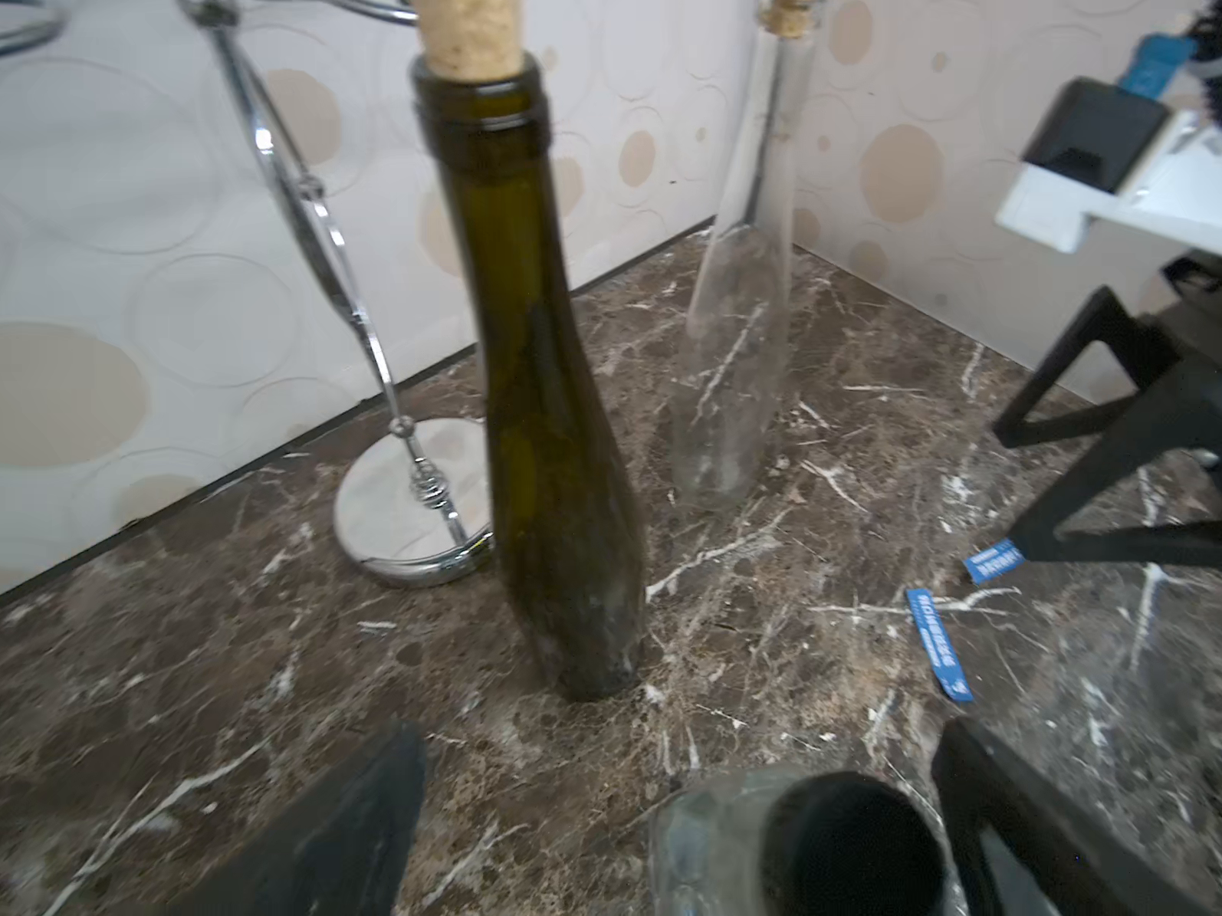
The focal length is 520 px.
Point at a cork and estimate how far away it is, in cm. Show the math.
Location: (467, 26)
Endpoints: (421, 39), (520, 39)
Span in pixels = 520 - 421 = 99 px
Real span ≈ 1.9 cm
Distance = focal length × real span / span in pixels = 520 × 1.9 / 99 = 10.0 cm
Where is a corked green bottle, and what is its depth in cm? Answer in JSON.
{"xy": [564, 518], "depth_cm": 20.0}
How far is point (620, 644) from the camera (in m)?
0.287
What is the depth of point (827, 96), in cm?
65.2
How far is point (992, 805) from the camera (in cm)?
7.9
